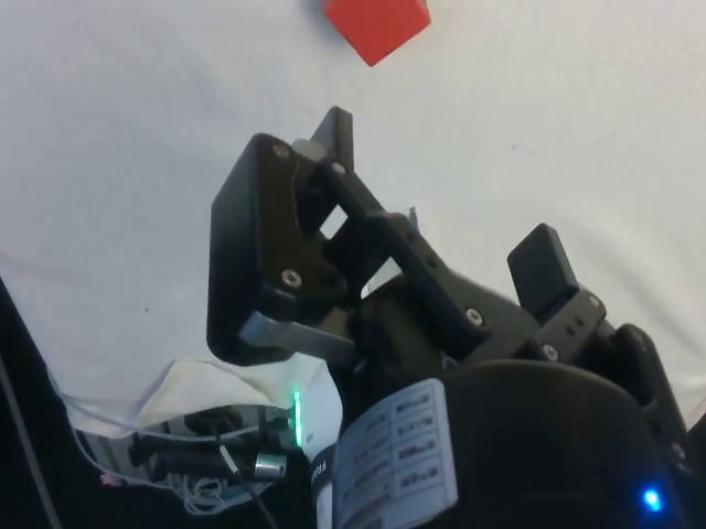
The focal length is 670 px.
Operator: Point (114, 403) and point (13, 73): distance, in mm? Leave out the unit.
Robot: 434
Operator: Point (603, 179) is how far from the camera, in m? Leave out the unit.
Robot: 0.587
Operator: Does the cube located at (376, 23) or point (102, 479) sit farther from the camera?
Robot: point (102, 479)
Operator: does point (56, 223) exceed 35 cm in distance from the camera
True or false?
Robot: true
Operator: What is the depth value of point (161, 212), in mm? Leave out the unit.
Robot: 586
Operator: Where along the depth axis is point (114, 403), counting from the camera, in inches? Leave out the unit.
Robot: 31.4
